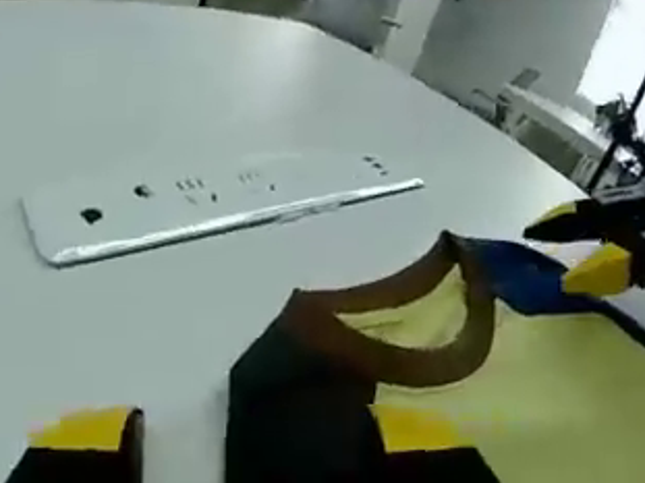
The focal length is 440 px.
depth check: the surface at (527, 36) beyond the surface at (366, 241)? Answer yes or no.
yes
The surface at (241, 434) — depth? In centimetres, please. Just the number.
12.4
Between the surface at (30, 144) and the surface at (436, 123), which is further from where the shot was taken?
surface at (436, 123)
what's the real distance the surface at (241, 434) to the surface at (30, 144)
In centimetres, please. Just the number.
20.5
Please report the distance between the lens and the surface at (428, 57). In centimetres, please. Just the number.
470.3
Could you estimate how far the surface at (546, 442) is from the camera? In centimetres, please. Just the number.
17.1
